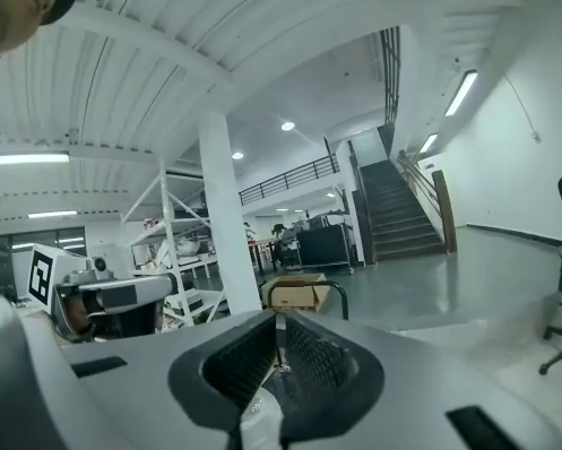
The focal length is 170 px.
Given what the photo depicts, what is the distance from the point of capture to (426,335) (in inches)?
33.49

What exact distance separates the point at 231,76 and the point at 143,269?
256.8cm

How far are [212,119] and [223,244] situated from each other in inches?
55.17

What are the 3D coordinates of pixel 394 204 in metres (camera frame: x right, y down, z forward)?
(2.723, -0.512, 3.670)

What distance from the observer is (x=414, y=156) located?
4016mm

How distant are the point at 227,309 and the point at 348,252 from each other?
1.93 m

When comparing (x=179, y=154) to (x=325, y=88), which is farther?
(x=325, y=88)

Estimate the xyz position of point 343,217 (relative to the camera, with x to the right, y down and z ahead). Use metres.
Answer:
(1.216, -0.145, 3.230)

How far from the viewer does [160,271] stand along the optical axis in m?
1.34

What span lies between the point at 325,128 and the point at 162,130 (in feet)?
23.06

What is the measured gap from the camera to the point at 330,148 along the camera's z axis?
7.67 meters

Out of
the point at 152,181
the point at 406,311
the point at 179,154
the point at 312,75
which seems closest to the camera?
the point at 406,311

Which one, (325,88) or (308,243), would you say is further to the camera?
(325,88)

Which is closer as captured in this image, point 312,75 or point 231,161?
point 231,161

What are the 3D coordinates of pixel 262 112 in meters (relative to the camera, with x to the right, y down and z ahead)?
(-0.655, -4.058, 5.523)

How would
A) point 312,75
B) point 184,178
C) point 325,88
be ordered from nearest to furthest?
point 184,178, point 312,75, point 325,88

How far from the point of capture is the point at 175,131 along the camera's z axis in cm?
206.1

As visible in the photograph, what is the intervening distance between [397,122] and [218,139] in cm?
393.1

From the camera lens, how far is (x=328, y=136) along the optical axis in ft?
25.07

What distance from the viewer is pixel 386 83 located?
294.9cm

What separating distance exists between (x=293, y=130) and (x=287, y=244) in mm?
5514

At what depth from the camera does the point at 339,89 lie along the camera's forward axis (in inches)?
197.70

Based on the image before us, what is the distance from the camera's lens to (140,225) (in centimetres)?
485.6
